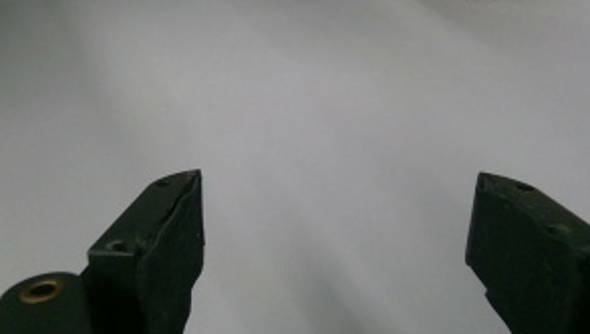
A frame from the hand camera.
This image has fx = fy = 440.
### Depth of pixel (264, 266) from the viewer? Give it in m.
0.174 m.

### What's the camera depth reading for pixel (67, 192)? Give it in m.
0.212 m.

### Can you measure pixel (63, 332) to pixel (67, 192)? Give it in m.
0.174 m.

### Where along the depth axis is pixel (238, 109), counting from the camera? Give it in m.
0.229 m.

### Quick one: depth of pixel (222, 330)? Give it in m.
0.161 m.

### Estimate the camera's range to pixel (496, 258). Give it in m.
0.091 m.

